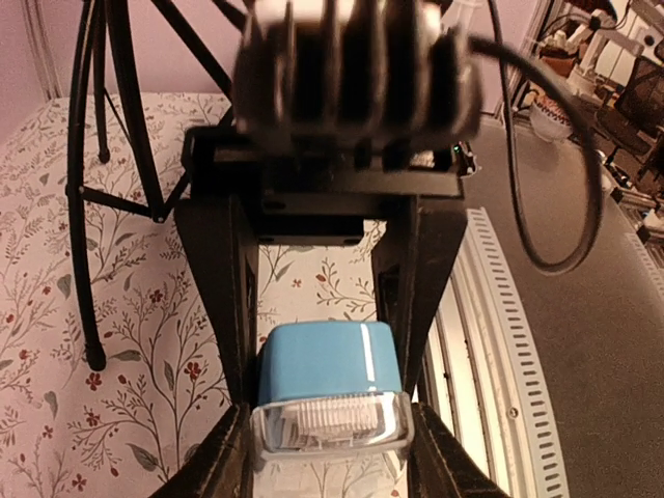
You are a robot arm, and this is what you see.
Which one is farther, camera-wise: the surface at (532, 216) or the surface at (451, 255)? The surface at (532, 216)
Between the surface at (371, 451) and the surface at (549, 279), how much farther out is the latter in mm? Approximately 311 millimeters
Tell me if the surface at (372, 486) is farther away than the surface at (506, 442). No
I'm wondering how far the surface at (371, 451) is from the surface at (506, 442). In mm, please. Approximately 258 millimeters
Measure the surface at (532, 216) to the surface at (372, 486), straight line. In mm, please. Approximately 496 millimeters
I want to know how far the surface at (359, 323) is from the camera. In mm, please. Approximately 105 millimeters
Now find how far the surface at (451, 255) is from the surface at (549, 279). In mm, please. Approximately 374 millimeters
